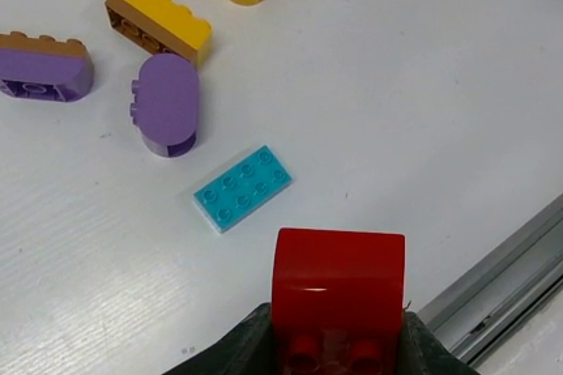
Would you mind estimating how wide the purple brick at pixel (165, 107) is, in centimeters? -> Best guess: 4 cm.
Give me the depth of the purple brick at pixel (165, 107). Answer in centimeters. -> I'd estimate 34 cm.
